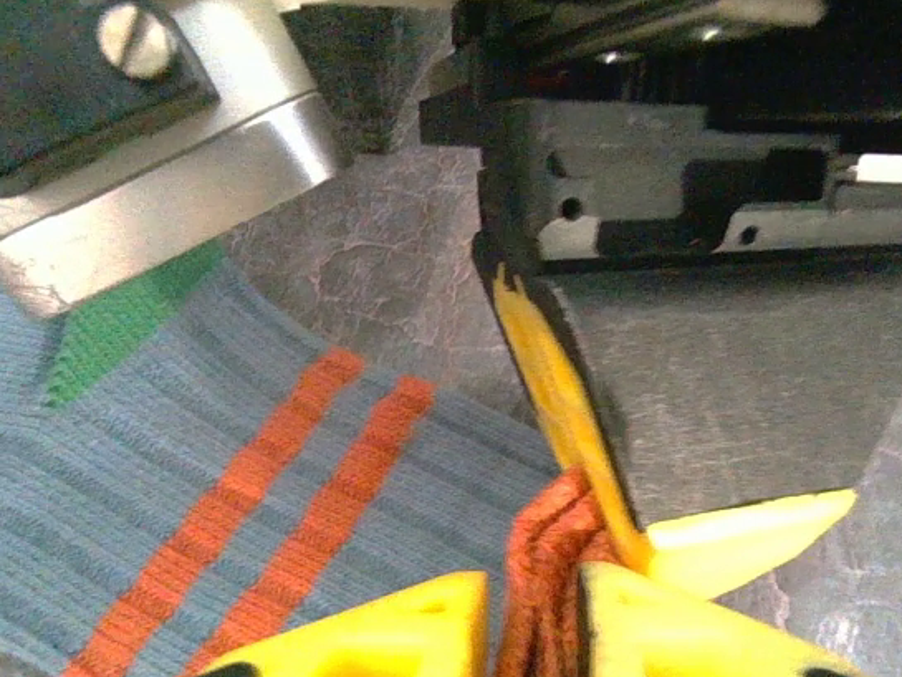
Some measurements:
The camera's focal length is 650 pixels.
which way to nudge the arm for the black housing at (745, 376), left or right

I'd say right.

